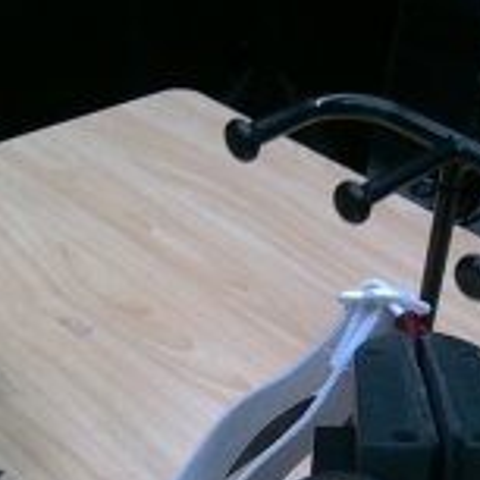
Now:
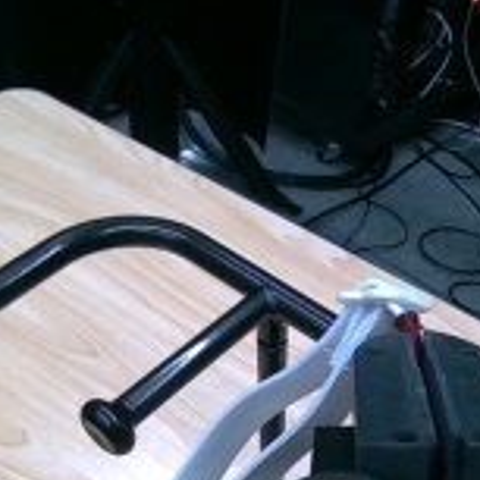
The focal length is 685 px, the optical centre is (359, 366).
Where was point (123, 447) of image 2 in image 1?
[362, 216]
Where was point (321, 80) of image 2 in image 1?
hidden
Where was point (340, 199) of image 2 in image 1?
hidden
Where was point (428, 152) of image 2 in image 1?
out of view
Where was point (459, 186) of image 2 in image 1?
out of view
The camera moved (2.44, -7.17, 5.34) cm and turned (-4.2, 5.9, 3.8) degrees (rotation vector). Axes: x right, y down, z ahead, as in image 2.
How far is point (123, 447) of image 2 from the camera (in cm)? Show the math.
Same point in image 1: (362, 216)
Lens distortion: small
Corrected for the turn = (362, 216) rotated by (4.2, -5.9, -3.8) degrees = (279, 164)
Shift in y = 164 - 447 = -283 px
Pixels from centre = 164 - 366 = -202 px
Depth = (focal length × move down - pixels from centre × move ahead) / shift = (685 × (-7.17) - (-202) × 5.34) / (-283) = (-4911.45 - (-1078.68)) / (-283) = -3832.77 / (-283) = 13.5 cm
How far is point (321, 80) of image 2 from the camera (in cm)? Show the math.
Same point in image 1: hidden, so can't triangulate
Estimated depth ≈ 145.5 cm
